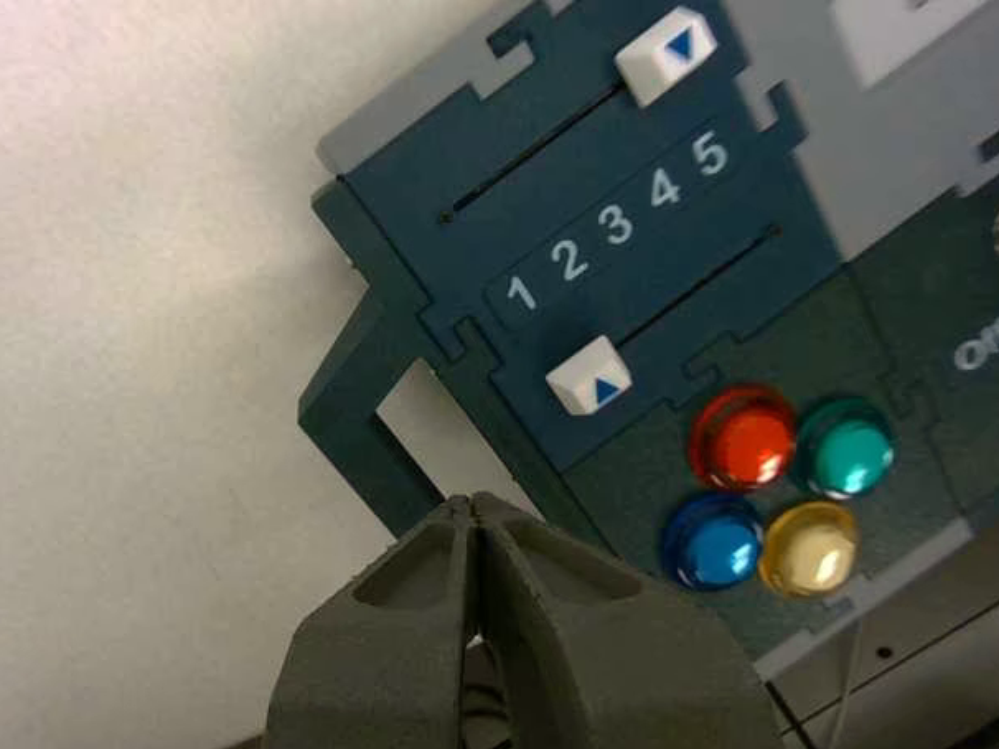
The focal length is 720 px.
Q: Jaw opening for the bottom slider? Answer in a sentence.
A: The bottom slider is approximately 20 mm in width.
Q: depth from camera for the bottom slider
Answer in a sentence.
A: Seen from the camera, the bottom slider lies at a depth of 182 mm.
